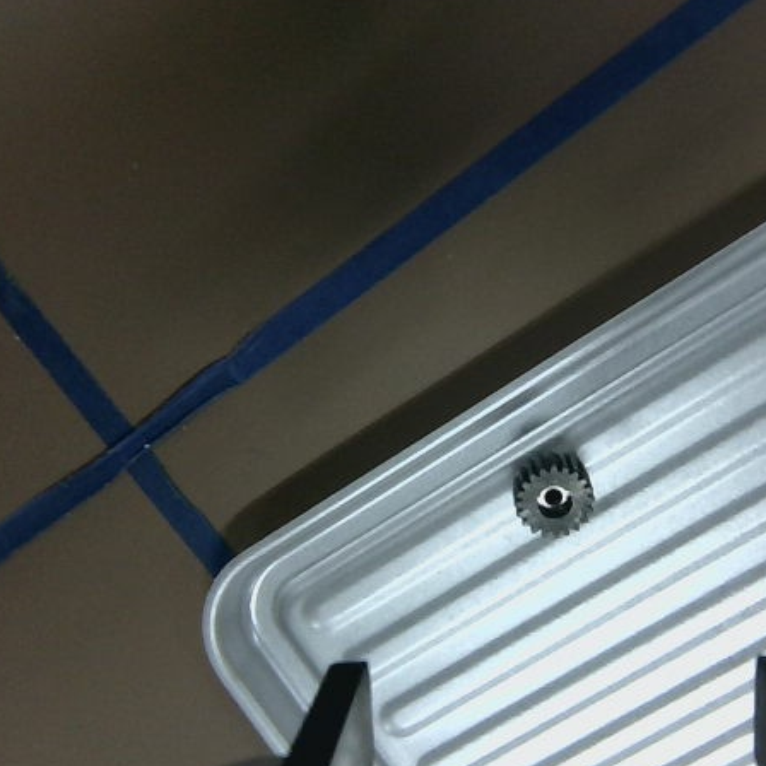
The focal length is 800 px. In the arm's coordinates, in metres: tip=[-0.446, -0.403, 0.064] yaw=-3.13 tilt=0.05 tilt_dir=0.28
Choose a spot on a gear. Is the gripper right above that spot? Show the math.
Gear: pixel (553, 489)
Going straight down, the gripper lands at: (553, 575)
Error right in the image ~ 0.000 m
Error up in the image ~ 0.028 m
Image right, in the arm's axes = (cos(yaw), sin(yaw)) = (cos(-3.13), sin(-3.13)) = (-1.000, -0.012)
Image up, in the arm's axes = (-sin(yaw), cos(yaw)) = (0.012, -1.000)
Move = error right * image right + error up * image up = 0.000 * (-1.000, -0.012) + 0.028 * (0.012, -1.000) = (0.000, -0.028) m
Target = tip + move = (-0.446, -0.403) + (0.000, -0.028) = (-0.446, -0.431) m
Length of the move = sqrt(0.000**2 + (-0.028)**2) = 0.028 m
Lined up (within 0.02 m)? 0.028 >= 0.02, so no
